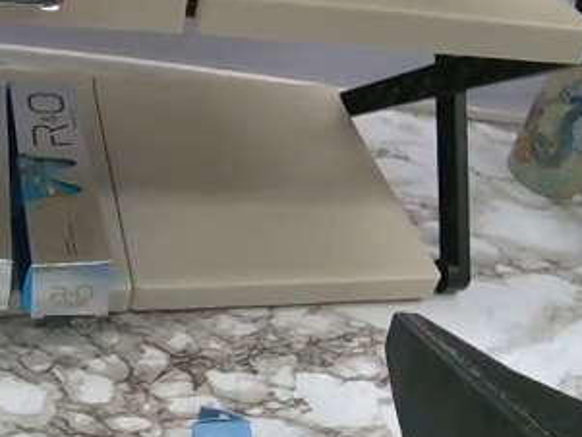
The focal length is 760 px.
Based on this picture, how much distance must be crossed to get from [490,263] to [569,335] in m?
0.082

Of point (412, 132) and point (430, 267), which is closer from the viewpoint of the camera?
point (430, 267)

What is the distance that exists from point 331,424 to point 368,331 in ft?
0.293

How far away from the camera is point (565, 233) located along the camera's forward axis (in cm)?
70.8

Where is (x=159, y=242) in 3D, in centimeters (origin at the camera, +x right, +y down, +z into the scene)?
(-9.1, 1.7, 51.8)

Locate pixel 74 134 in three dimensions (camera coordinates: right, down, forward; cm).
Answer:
(-15.1, -5.9, 51.5)

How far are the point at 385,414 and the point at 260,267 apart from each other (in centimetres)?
12.8

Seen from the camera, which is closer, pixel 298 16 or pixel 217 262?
pixel 298 16

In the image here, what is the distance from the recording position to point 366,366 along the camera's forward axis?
0.525 m

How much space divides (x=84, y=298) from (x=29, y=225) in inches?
2.17

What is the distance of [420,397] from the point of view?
12.9 centimetres

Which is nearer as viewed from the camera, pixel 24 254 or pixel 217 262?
pixel 24 254

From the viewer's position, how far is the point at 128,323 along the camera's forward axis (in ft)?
1.615

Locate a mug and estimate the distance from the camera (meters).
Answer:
(573, 130), 0.695 meters

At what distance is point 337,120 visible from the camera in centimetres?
69.0

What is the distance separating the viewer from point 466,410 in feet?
0.345

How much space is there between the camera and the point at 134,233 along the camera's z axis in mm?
517

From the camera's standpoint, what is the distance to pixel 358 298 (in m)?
0.560
